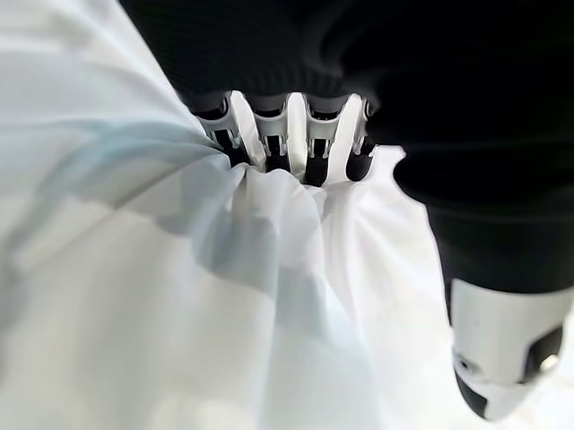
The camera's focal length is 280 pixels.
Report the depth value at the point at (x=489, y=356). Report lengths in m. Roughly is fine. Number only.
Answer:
0.07
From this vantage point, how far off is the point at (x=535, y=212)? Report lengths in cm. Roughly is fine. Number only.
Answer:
5
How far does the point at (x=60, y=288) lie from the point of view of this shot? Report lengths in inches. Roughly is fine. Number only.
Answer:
4
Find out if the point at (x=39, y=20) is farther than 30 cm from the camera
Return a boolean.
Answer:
False
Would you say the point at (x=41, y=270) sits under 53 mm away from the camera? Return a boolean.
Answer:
False
